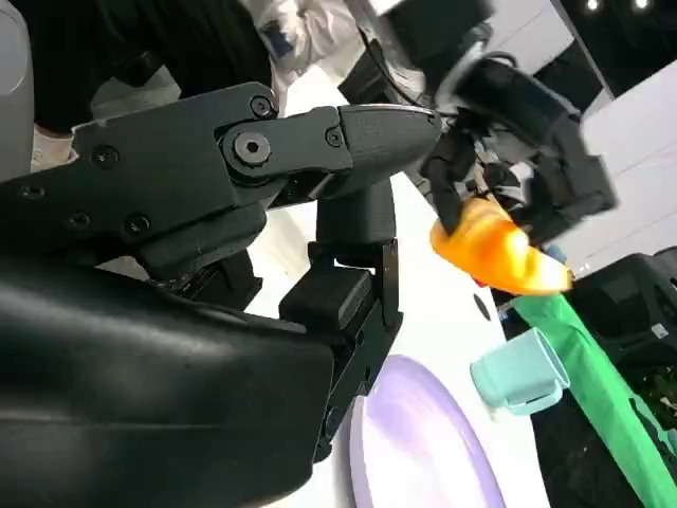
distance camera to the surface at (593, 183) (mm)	294
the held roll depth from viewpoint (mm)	303
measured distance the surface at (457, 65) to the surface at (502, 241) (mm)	127
